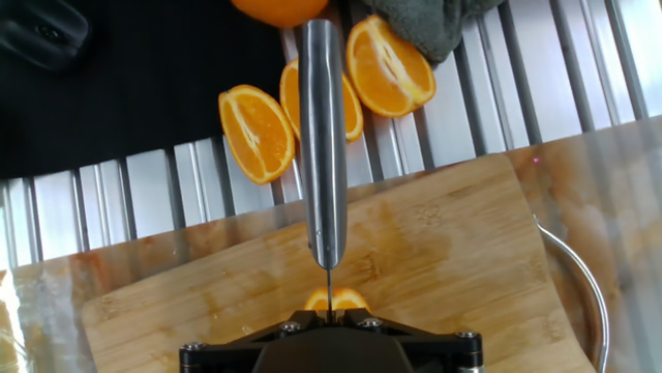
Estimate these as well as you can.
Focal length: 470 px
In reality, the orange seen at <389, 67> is 5.2 cm wide.
